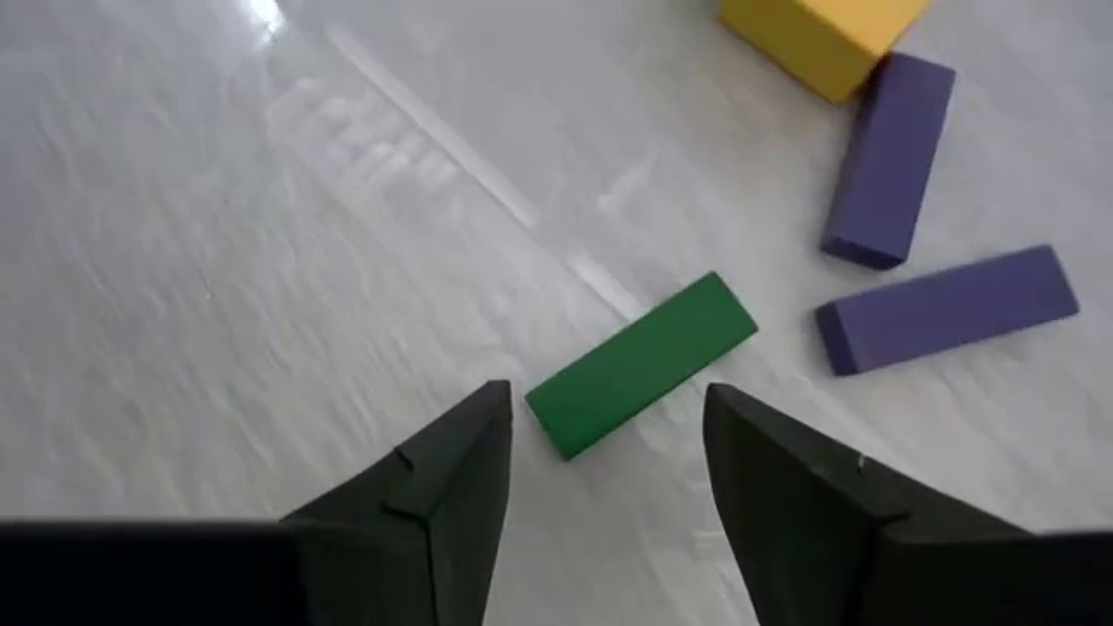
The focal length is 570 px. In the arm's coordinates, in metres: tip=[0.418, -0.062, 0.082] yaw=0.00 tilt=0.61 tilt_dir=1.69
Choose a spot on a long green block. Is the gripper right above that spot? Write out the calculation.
Long green block: at (644, 383)
Spot straight below the gripper: (606, 431)
Gap right in the picture ≈ 0.012 m
Gap up in the picture ≈ 0.015 m
Picture right, in the arm's axes = (cos(yaw), sin(yaw)) = (cos(0.00), sin(0.00)) = (1.000, 0.000)
Picture up, in the arm's axes = (-sin(yaw), cos(yaw)) = (0.000, 1.000)
Move = gap right × picture right + gap up × picture up = 0.012 × (1.000, 0.000) + 0.015 × (0.000, 1.000) = (0.012, 0.015) m
New position = tip + move = (0.418, -0.062) + (0.012, 0.015) = (0.430, -0.047) m
Distance to move = √(0.012² + 0.015²) = 0.019 m
Lined up (within 0.02 m)? 0.019 < 0.02, so yes
